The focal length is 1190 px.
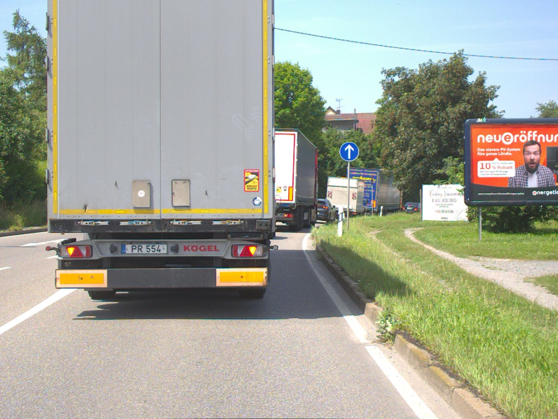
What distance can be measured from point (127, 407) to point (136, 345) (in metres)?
3.24

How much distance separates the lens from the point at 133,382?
9.25m

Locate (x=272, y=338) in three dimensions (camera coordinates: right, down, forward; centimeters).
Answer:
(-7, 133, 1241)

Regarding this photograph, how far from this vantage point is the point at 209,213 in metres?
13.2

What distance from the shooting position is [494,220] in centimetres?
4644

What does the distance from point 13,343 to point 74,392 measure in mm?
3020

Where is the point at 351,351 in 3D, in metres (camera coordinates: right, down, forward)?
(0.67, 1.30, 11.06)

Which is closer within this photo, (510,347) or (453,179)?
(510,347)

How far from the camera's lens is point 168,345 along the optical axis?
1139 centimetres

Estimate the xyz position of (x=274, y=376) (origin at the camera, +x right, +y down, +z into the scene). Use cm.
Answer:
(-4, 133, 958)

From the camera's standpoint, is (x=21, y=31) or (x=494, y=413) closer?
(x=494, y=413)

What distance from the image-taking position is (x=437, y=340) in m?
10.2

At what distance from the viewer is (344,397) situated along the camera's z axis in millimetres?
8665

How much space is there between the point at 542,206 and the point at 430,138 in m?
18.4

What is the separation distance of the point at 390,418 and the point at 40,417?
7.60ft

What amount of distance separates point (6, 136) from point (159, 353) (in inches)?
1292

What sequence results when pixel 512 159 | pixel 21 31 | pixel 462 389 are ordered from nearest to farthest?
pixel 462 389 < pixel 512 159 < pixel 21 31

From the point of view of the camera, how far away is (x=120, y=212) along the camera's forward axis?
13172 millimetres

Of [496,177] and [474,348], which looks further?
[496,177]

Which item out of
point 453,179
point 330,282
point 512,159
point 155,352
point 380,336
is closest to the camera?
point 155,352

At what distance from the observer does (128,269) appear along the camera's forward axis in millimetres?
14290

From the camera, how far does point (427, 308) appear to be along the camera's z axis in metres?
12.1

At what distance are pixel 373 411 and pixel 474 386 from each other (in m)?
0.70
